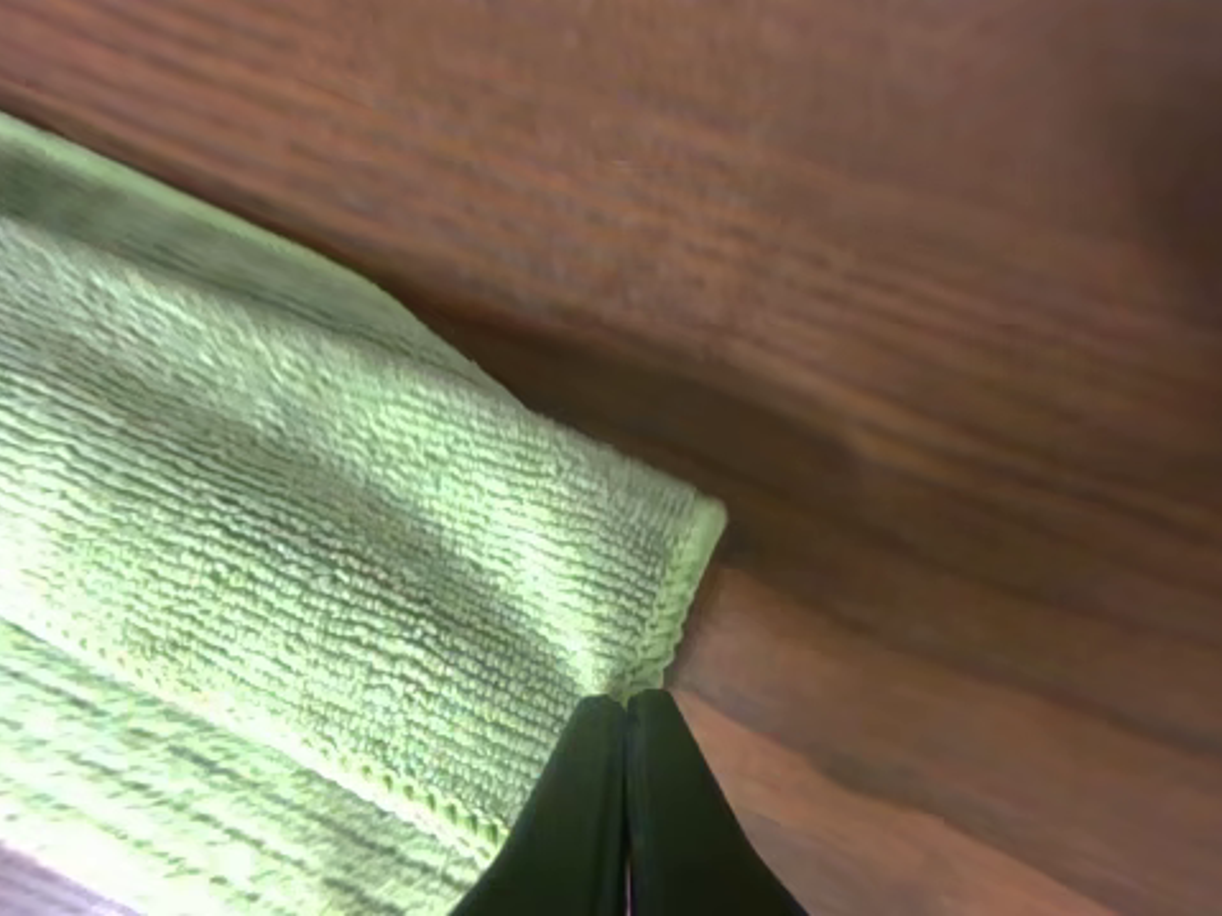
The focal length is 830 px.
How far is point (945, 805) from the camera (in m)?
0.14
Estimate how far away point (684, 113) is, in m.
0.16
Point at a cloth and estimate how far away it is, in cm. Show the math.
Location: (235, 585)
Opposite edges: (8, 846), (286, 243)
Apparent size = √((286 − 8)² + (846 − 243)²) = 664 px
True size ≈ 12.1 cm
Distance = focal length × true size ÷ apparent size = 830 × 12.1 ÷ 664 = 15.1 cm
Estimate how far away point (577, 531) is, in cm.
13.6
